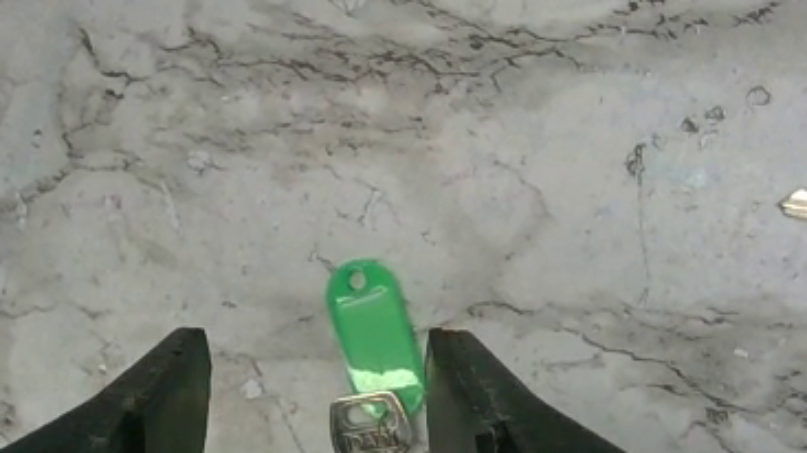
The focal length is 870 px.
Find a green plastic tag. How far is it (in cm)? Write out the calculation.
Pixel: (368, 313)
Edge pixels: (353, 262), (392, 391)
Size in the image = √((392 − 353)² + (391 − 262)²) = 135 px
Physical size ≈ 3.9 cm
Distance from the camera = focal length × physical size ÷ size in the image = 870 × 3.9 ÷ 135 = 25.1 cm
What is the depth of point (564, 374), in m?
0.242
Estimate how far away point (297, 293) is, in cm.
26.4
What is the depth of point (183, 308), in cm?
27.5
